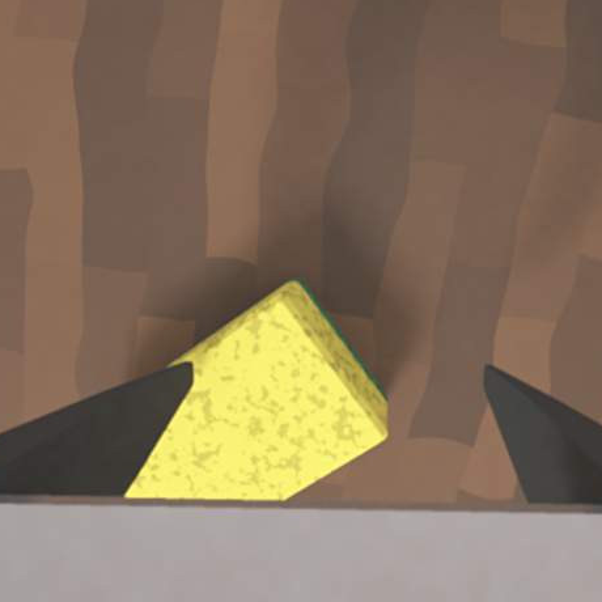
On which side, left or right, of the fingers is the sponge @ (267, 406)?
left
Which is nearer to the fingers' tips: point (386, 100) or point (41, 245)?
point (386, 100)
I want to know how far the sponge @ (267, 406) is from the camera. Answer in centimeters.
15.9 centimeters
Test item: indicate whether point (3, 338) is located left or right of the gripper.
left
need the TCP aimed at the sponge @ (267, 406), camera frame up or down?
down
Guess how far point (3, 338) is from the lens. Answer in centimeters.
19.2 centimeters
